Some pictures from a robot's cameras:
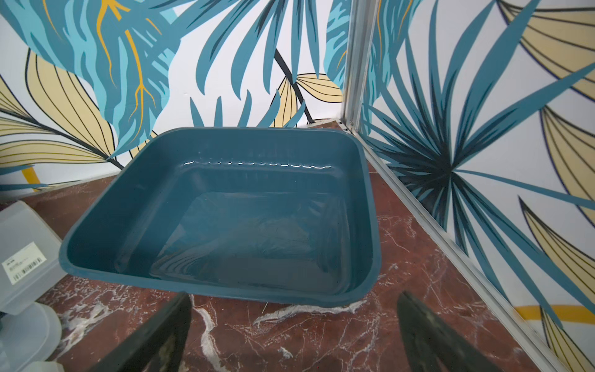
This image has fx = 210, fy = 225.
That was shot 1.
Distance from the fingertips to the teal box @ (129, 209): 32.2 centimetres.
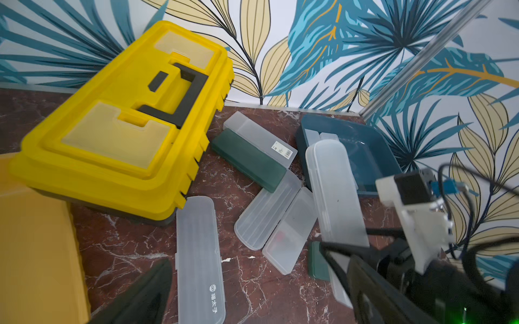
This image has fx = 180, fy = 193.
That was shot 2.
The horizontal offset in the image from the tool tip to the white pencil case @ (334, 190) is 11.0 centimetres right.
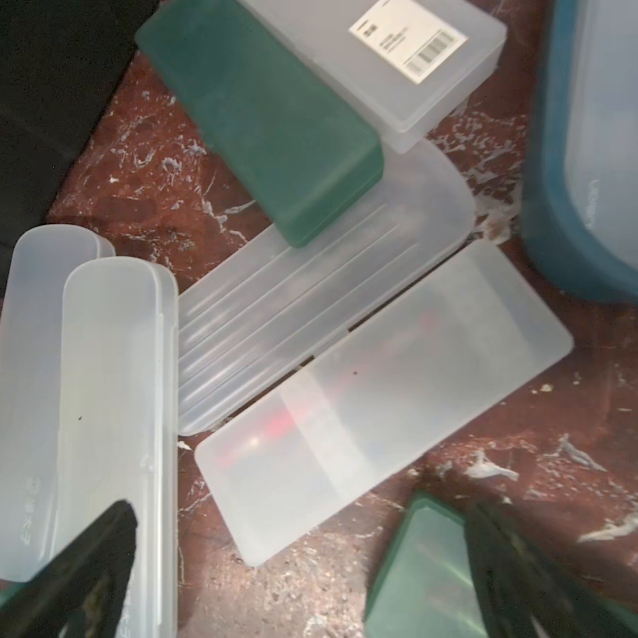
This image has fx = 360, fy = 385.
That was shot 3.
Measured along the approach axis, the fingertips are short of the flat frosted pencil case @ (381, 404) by 8.5 centimetres.
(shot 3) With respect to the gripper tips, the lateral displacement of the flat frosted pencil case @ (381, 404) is 4.2 centimetres right.
